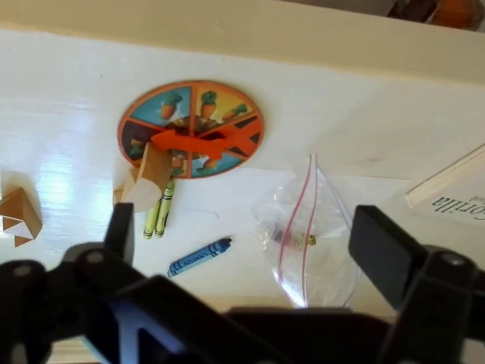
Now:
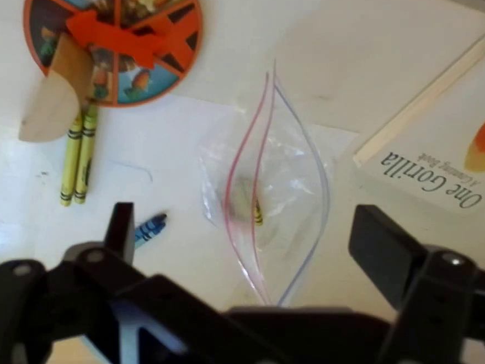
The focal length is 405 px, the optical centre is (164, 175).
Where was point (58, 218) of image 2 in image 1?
[141, 244]
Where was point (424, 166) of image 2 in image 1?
[476, 204]
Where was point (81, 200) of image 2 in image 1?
[160, 235]
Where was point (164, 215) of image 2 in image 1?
[229, 239]
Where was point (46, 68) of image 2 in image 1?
[134, 161]
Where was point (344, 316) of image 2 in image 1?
on the gripper
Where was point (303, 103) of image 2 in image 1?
[356, 165]
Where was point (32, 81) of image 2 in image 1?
[123, 169]
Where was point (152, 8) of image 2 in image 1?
[220, 121]
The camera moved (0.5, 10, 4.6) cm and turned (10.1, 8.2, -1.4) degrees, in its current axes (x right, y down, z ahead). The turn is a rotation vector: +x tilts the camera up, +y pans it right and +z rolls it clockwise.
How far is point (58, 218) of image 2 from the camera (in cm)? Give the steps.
Match in image 1: (141, 244)
Lens distortion: small
Corrected for the turn = (141, 244) rotated by (-10.1, -8.2, 1.4) degrees = (77, 321)
Shift in y = 321 - 218 = 103 px
Pixels from centre = 321 - 175 = 146 px
Depth = (focal length · move down - pixels from centre · move ahead) / shift = (405 · 10 - 146 · 4.6) / 103 = (4050 - 671.6) / 103 = 3378.4 / 103 = 32.8 cm
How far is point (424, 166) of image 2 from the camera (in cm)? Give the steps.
Match in image 1: (476, 204)
Lens distortion: small
Corrected for the turn = (476, 204) rotated by (-10.1, -8.2, 1.4) degrees = (398, 278)
Shift in y = 278 - 166 = 112 px
Pixels from centre = 278 - 175 = 103 px
Depth = (focal length · move down - pixels from centre · move ahead) / shift = (405 · 10 - 103 · 4.6) / 112 = (4050 - 473.8) / 112 = 3576.2 / 112 = 31.9 cm
